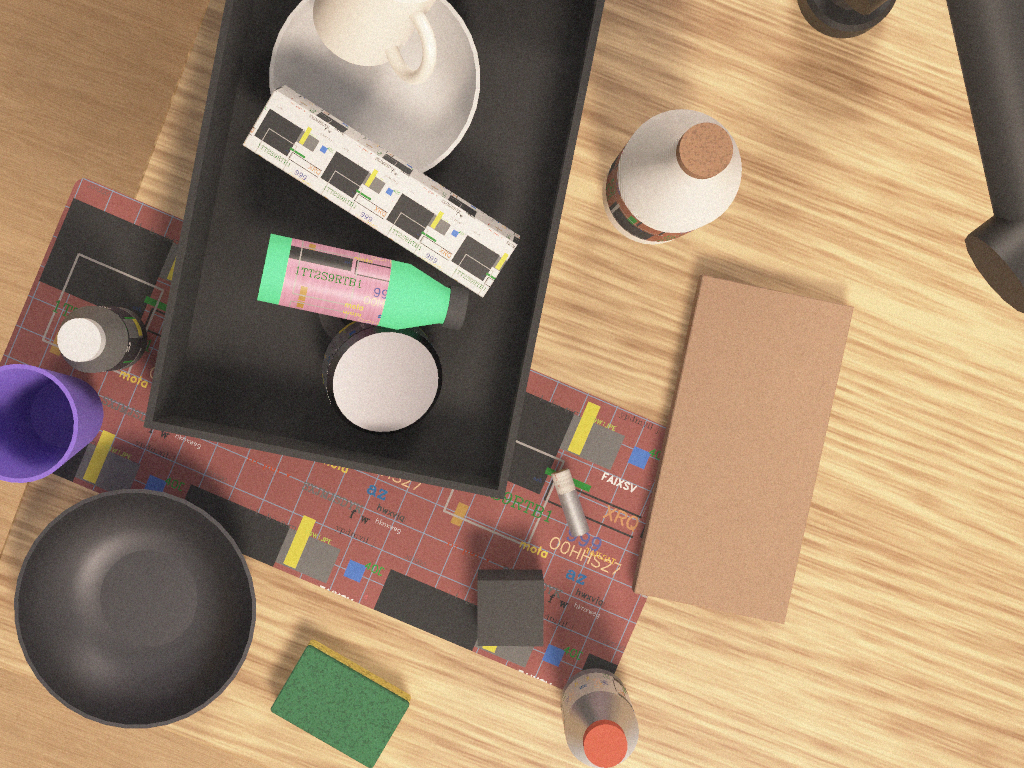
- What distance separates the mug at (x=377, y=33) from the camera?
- 1048 millimetres
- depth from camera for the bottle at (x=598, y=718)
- 1071 millimetres
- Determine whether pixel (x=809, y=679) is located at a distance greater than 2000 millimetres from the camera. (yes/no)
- no
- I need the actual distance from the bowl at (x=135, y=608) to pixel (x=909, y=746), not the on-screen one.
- 599 millimetres
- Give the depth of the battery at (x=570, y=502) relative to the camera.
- 1155 millimetres
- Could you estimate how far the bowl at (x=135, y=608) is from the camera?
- 1166 millimetres
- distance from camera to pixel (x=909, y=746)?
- 1180 millimetres
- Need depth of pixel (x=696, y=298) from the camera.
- 1149 millimetres
